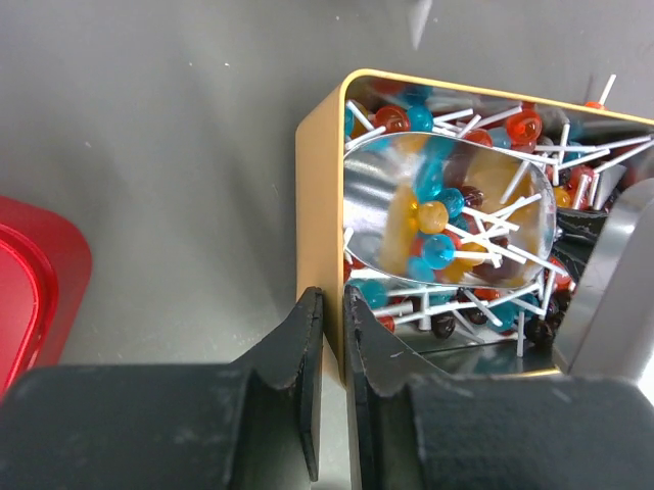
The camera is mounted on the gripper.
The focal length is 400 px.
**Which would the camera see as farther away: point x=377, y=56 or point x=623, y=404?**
Point x=377, y=56

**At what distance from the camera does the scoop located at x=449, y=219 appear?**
About 0.182 metres

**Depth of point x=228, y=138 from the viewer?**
About 0.178 metres

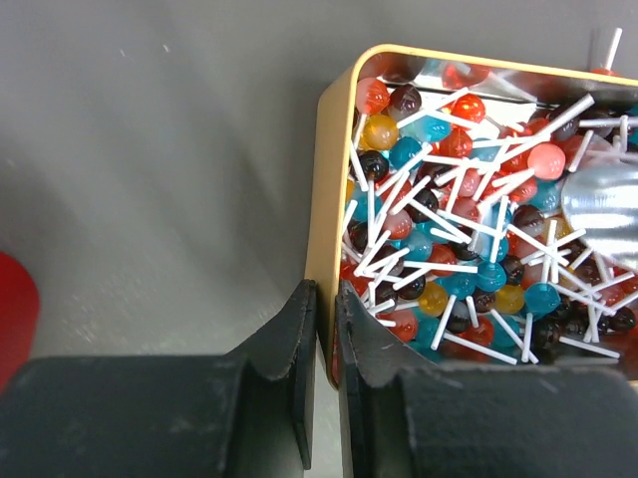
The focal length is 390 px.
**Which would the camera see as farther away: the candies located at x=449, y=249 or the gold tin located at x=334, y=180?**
The candies

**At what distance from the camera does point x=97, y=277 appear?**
About 0.147 metres

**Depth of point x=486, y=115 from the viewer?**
About 0.174 metres

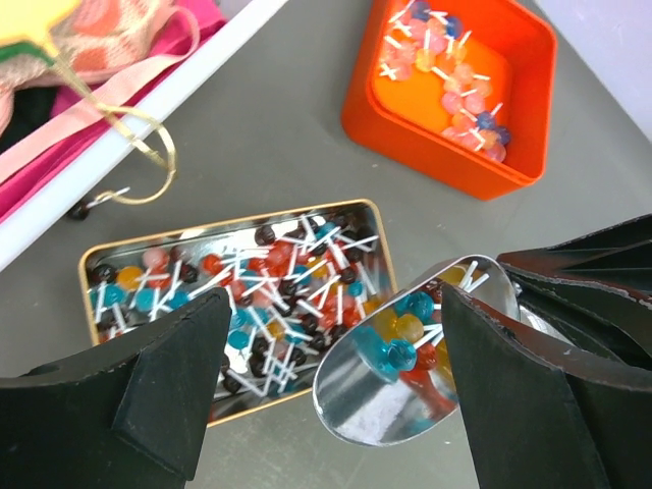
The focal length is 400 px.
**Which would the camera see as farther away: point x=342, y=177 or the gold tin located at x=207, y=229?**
Point x=342, y=177

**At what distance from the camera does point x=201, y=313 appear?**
About 0.118 metres

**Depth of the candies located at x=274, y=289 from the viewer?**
About 0.281 metres

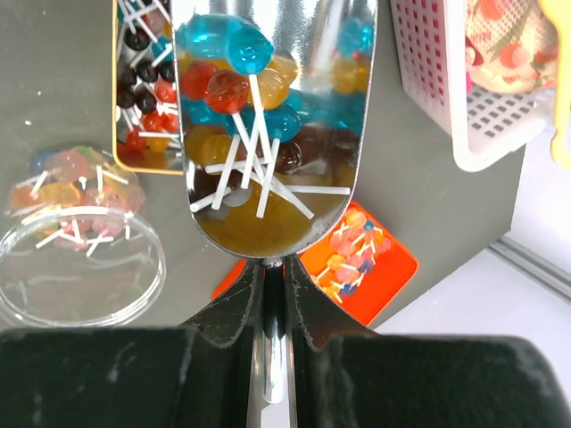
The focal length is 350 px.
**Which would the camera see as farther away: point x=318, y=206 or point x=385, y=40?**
Point x=385, y=40

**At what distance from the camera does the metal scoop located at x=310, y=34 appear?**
About 0.111 metres

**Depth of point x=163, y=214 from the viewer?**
About 0.298 metres

